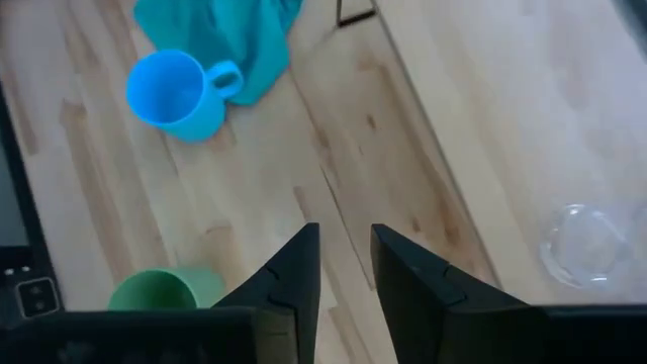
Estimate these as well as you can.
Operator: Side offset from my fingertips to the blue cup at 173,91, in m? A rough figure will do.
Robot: About 0.19 meters to the left.
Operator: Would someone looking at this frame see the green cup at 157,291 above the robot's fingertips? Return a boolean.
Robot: False.
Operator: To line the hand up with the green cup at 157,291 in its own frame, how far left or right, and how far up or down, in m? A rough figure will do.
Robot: Move the gripper 0.18 meters to the left and 0.17 meters down.
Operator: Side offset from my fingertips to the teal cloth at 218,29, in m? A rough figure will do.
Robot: About 0.15 meters to the left.
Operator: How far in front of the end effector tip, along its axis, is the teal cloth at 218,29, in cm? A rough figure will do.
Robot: 36 centimeters or so.
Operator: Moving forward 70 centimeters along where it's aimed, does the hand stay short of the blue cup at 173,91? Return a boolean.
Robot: false
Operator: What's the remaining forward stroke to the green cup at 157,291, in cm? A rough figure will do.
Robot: Roughly 18 centimeters ahead of the tips.
